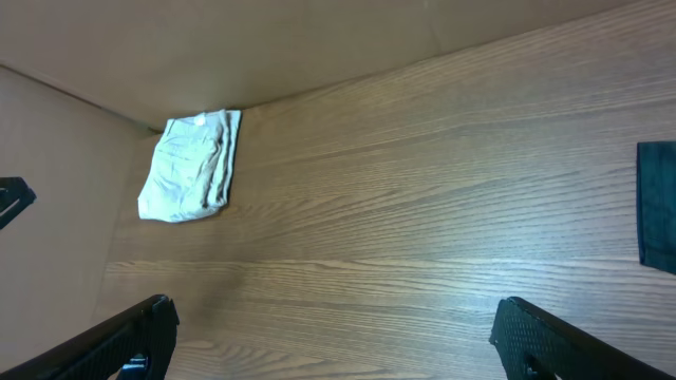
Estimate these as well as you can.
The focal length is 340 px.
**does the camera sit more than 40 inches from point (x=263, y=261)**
No

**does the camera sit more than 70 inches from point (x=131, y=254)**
No

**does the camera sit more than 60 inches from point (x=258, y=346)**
No

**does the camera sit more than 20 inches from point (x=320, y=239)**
Yes

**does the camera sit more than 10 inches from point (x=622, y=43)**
Yes

